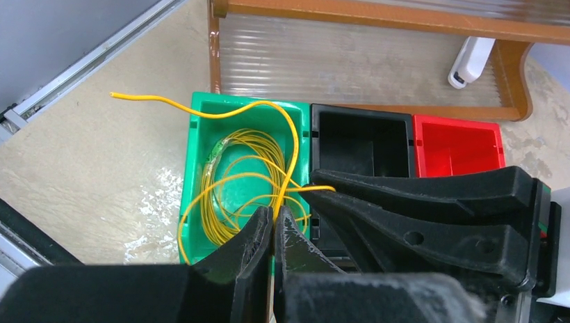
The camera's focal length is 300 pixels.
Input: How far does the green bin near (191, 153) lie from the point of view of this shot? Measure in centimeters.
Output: About 28.1 cm.
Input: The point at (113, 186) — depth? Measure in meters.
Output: About 0.331 m.
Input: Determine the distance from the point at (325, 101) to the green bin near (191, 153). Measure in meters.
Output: About 0.211 m.
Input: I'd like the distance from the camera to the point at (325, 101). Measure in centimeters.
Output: About 41.5 cm.
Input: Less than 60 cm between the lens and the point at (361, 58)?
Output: Yes.
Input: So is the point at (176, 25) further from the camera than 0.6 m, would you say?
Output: No.
